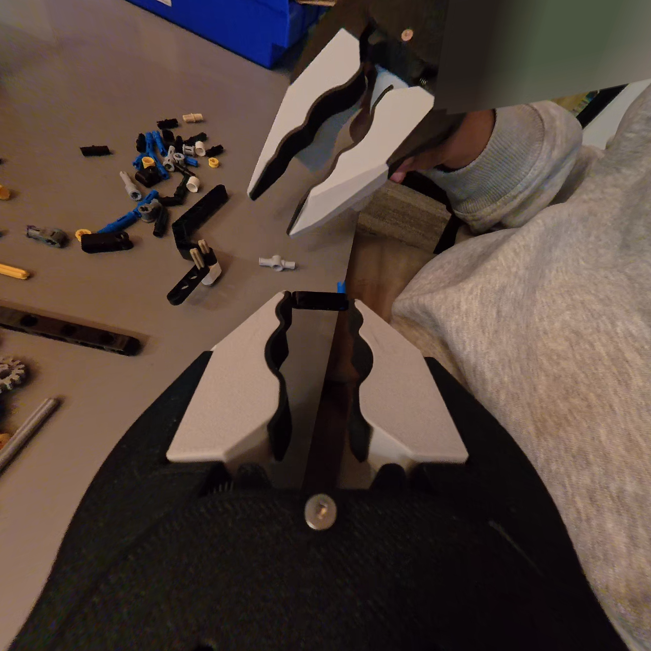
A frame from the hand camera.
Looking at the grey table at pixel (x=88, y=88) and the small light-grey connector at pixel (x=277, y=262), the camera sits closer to the small light-grey connector.
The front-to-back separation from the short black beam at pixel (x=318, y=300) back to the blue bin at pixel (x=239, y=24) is 14.5 cm.
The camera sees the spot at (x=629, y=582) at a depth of 9.1 cm.
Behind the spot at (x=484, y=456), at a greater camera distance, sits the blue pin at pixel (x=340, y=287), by 9.0 cm.
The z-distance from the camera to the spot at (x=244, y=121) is 26.0 cm.
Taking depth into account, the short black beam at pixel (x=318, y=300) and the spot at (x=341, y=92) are 11.6 cm apart.
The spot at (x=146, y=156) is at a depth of 19.7 cm.
